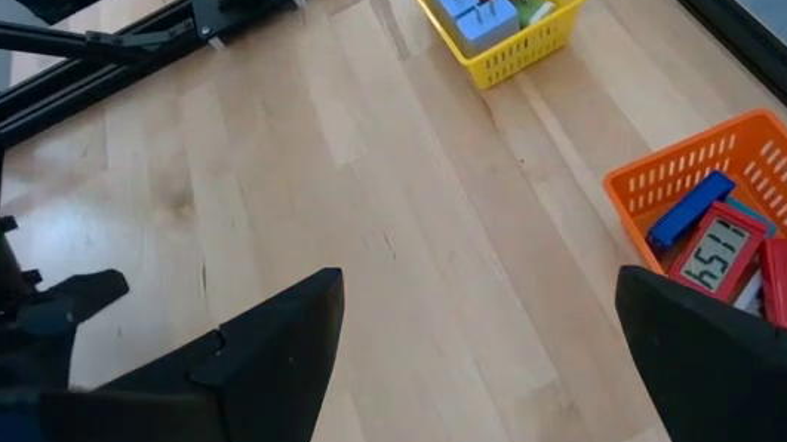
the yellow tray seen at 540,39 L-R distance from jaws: 71 mm right
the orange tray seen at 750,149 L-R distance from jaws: 194 mm right
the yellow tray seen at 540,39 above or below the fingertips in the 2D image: above
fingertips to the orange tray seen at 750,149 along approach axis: 214 mm
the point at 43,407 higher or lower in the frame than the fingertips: lower
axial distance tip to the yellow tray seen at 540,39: 324 mm
